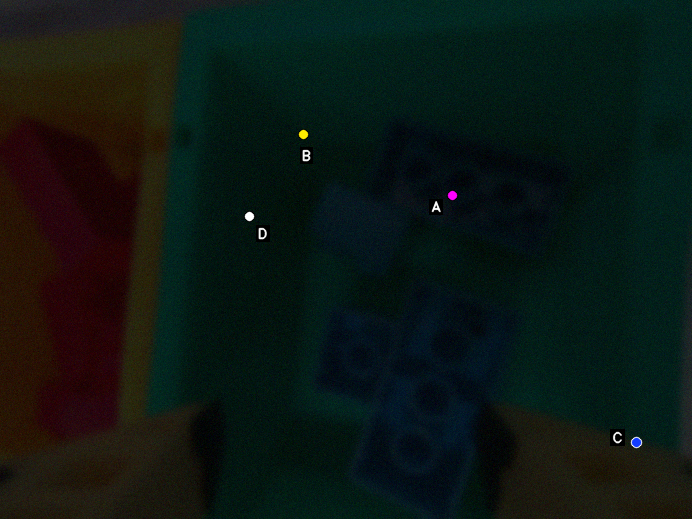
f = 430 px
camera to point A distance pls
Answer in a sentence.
The depth is 5.8 inches.
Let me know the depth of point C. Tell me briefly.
About 2.8 inches from the camera.
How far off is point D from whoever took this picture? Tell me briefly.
5.6 inches.
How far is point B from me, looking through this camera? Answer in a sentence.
I'd estimate 6.8 inches.
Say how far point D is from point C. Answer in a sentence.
I get 4.6 inches.
